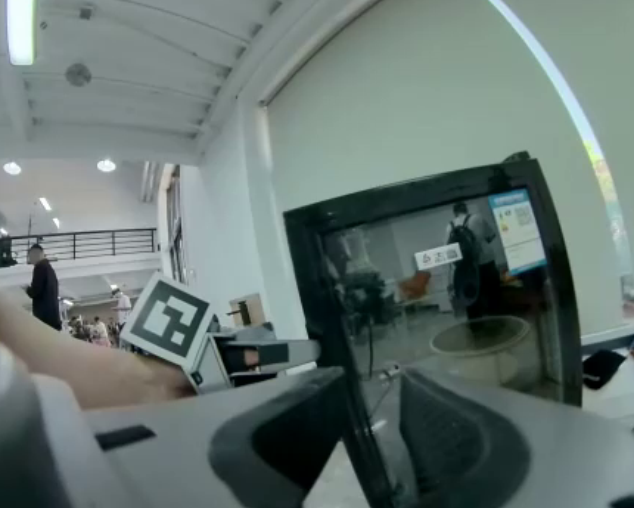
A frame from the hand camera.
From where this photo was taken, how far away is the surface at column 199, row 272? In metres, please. 2.64 m
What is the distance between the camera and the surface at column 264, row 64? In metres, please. 1.48 m
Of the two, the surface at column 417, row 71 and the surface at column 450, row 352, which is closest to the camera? the surface at column 450, row 352
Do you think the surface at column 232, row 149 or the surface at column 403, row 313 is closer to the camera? the surface at column 403, row 313
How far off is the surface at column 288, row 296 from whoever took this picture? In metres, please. 1.57 m
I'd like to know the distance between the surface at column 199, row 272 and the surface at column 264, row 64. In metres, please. 2.24 m
